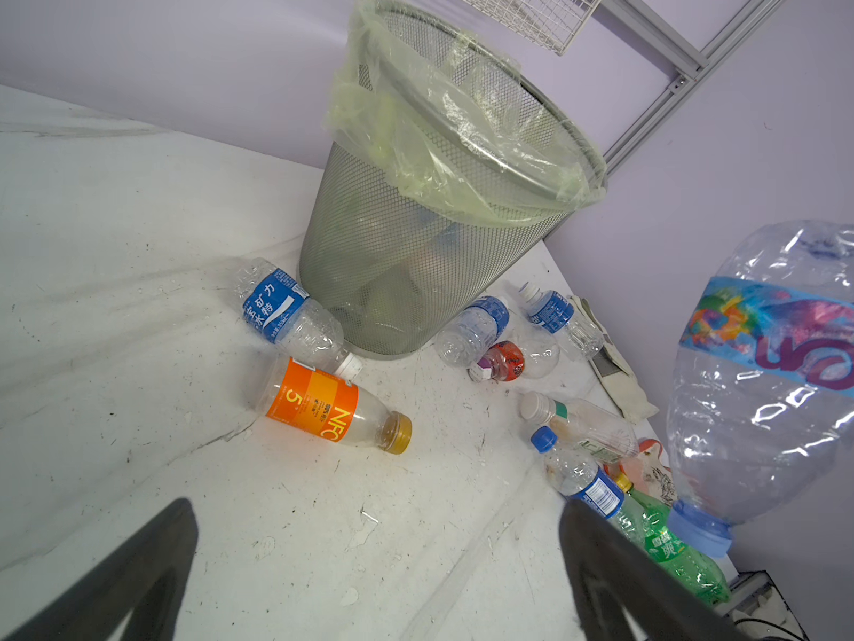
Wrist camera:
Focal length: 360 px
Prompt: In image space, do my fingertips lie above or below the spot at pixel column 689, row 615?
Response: In the camera image, the fingertips are above the spot at pixel column 689, row 615.

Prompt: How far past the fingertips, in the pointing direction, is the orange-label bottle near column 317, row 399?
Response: 0.207 m forward.

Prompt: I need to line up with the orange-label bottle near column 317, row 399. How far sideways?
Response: Maybe 0.056 m left.

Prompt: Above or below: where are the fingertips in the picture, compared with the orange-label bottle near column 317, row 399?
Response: In the picture, the fingertips are below the orange-label bottle near column 317, row 399.

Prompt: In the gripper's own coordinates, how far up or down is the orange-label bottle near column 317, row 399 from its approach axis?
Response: Shift 0.128 m down.

